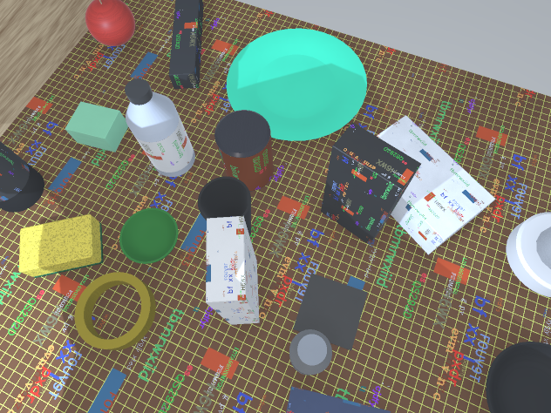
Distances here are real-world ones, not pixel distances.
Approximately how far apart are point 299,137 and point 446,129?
0.780ft

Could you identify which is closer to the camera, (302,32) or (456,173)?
(456,173)

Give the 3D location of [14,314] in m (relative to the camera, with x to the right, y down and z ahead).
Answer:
(-0.360, 0.148, 0.558)

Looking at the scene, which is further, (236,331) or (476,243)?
(476,243)

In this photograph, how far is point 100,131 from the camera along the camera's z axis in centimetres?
62.2

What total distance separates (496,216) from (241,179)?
0.373 m

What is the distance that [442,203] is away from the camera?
529 millimetres

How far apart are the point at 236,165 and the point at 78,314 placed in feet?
0.934

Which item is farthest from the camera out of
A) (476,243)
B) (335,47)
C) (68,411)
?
(335,47)

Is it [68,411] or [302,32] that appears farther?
[302,32]

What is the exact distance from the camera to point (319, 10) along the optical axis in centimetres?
202.3

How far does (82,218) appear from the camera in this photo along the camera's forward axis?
0.570m

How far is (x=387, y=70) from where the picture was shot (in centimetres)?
69.9

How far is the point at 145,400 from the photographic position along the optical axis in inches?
20.07

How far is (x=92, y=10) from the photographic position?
0.680 meters

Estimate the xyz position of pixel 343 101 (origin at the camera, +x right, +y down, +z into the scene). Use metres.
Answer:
(0.111, -0.173, 0.664)

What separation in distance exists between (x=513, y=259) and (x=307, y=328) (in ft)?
0.961

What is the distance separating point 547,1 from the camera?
1993 millimetres

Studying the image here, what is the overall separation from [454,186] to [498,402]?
271 millimetres

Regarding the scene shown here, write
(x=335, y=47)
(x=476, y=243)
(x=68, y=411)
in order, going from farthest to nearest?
(x=335, y=47), (x=476, y=243), (x=68, y=411)

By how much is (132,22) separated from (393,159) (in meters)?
0.546

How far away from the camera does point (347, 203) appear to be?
0.517m

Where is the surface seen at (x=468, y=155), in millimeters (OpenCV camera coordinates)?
(300, -79, 628)
